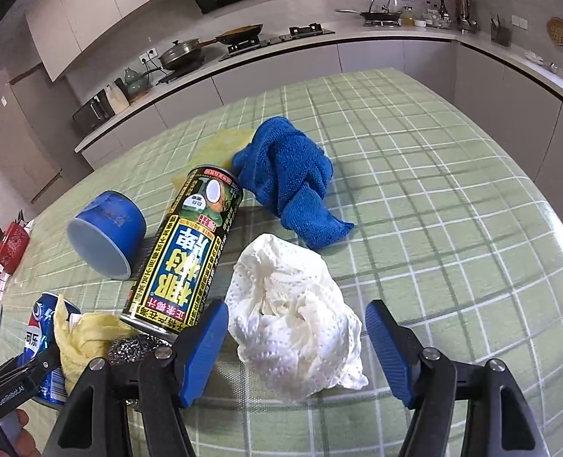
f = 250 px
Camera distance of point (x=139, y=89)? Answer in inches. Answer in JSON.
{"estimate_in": 57.3}
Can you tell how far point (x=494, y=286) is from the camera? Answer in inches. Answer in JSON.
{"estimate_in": 4.2}
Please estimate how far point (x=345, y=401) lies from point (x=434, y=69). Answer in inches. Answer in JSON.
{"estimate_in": 69.8}
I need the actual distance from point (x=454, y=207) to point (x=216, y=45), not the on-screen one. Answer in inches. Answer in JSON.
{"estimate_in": 75.5}
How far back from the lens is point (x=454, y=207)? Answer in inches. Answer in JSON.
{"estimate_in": 5.9}
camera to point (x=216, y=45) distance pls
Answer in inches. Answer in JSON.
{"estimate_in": 54.7}
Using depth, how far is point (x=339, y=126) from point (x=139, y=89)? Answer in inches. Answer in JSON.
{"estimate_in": 76.1}
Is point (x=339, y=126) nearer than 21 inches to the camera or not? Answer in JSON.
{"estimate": true}
